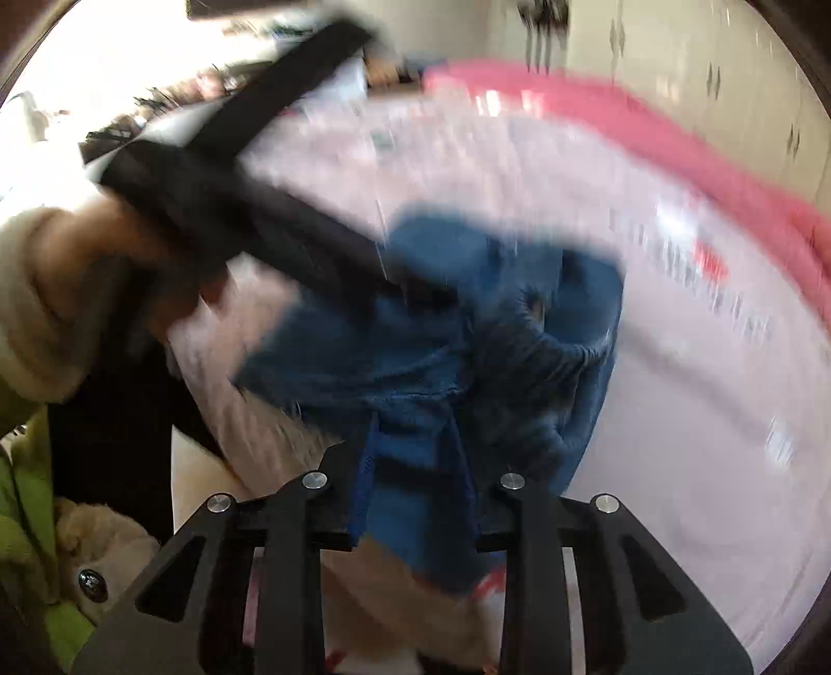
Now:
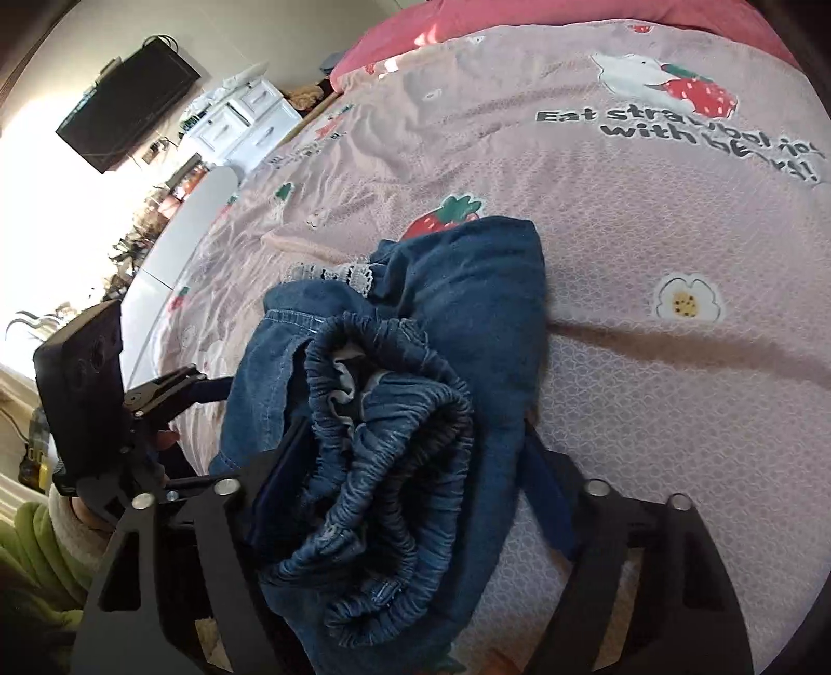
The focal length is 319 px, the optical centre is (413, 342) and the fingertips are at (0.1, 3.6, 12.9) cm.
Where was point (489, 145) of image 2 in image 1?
[576, 207]
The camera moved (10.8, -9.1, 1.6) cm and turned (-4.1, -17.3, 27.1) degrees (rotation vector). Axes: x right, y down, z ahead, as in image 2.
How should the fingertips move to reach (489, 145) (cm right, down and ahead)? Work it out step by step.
In image 1: (576, 207)
Lens distortion: too large to triangulate
Estimated depth ≈ 21.2 cm
Right of the camera ≈ 6.0 cm
Down from the camera ≈ -15.6 cm
From the fingertips = (right, down, depth) − fingertips = (6.0, -15.6, 21.2) − (0.1, 3.6, 12.9) = (5.9, -19.2, 8.3) cm
Between the fingers? no
